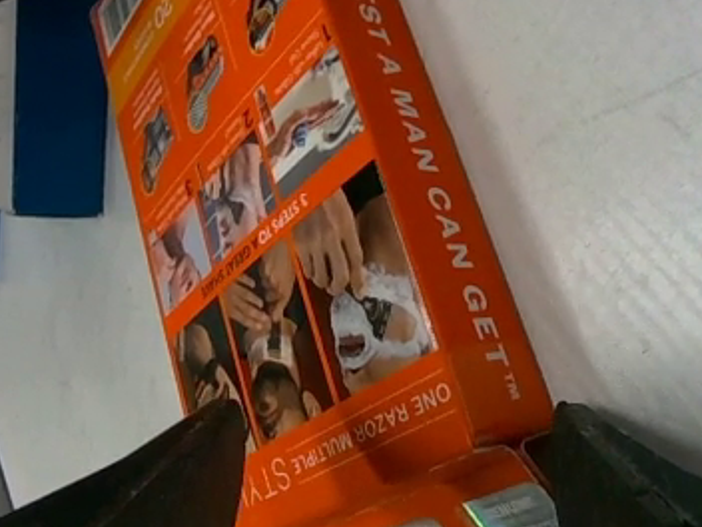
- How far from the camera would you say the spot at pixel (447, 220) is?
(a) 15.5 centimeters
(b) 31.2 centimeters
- a
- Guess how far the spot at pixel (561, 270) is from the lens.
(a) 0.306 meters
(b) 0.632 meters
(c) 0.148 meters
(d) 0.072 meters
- c
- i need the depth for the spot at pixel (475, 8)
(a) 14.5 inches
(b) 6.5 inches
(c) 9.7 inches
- b
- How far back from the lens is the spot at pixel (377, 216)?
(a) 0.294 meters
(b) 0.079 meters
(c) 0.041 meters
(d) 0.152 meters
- d
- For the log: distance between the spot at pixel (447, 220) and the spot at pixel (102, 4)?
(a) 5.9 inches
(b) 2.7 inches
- a
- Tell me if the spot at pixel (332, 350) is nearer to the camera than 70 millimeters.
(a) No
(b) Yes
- a
